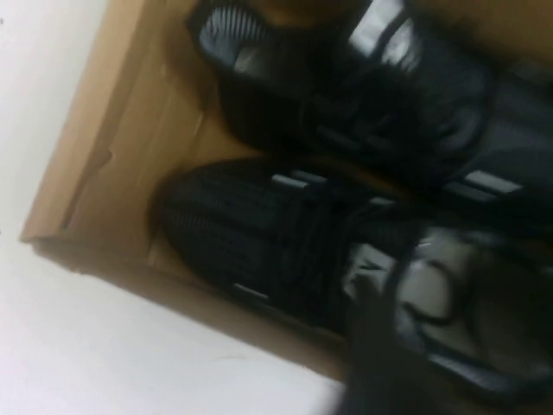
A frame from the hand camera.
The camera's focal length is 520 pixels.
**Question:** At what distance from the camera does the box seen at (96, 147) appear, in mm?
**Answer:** The camera is 282 mm from the box seen at (96, 147).

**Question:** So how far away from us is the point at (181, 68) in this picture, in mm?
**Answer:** Close to 332 mm.

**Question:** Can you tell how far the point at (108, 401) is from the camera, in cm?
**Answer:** Roughly 38.2 cm from the viewpoint.

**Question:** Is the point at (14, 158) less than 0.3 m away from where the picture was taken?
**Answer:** no

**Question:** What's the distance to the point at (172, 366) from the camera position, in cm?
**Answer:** I'd estimate 37.5 cm.

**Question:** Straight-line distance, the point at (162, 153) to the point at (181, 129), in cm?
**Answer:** Just about 2.4 cm.

